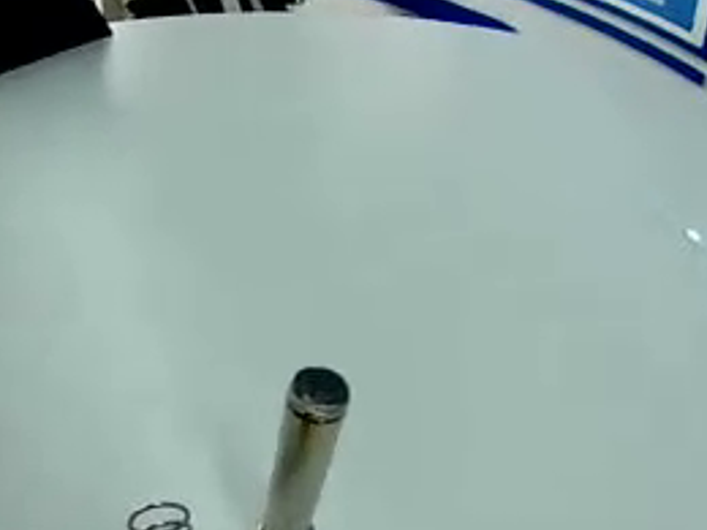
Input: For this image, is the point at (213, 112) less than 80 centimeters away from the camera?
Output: yes
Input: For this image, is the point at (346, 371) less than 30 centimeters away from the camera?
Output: yes
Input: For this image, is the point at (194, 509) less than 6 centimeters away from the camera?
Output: no
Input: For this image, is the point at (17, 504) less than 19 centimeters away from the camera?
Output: yes
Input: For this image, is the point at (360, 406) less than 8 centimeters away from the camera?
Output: no
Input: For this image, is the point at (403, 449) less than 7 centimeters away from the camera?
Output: no
